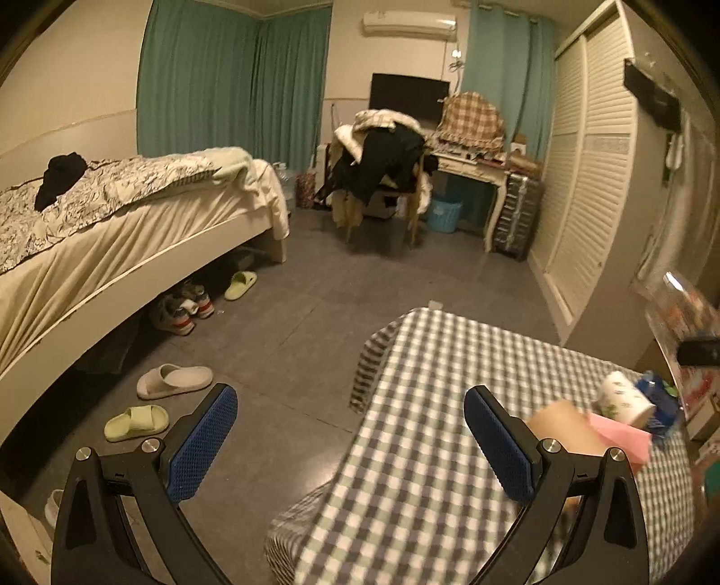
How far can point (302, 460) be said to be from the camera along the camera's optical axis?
2.223 ft

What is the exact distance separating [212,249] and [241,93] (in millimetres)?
2709

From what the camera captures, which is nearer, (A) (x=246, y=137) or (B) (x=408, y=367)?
(B) (x=408, y=367)

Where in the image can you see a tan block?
(563,432)

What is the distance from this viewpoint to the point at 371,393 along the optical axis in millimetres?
272

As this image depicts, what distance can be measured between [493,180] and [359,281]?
4.531 ft

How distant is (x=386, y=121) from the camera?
4.040 ft

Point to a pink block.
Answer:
(621,439)

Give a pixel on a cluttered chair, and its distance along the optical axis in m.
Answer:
(383, 167), 1.336 m

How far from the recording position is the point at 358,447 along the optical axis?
0.216 metres

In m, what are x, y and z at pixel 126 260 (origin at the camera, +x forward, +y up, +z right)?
(0.662, 0.153, -0.708)

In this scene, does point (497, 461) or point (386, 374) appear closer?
point (497, 461)

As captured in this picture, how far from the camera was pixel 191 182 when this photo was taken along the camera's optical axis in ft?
2.664

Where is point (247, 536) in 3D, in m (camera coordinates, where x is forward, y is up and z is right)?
(0.471, -0.556, -0.247)

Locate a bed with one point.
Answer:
(113, 234)

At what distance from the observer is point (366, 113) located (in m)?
1.290

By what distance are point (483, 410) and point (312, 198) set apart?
272.2 centimetres

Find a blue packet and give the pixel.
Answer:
[659, 405]

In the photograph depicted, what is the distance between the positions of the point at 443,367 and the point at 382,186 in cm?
158.8

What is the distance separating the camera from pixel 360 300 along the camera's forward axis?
52.99 inches

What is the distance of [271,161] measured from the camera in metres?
2.925

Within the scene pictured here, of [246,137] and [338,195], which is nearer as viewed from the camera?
[338,195]
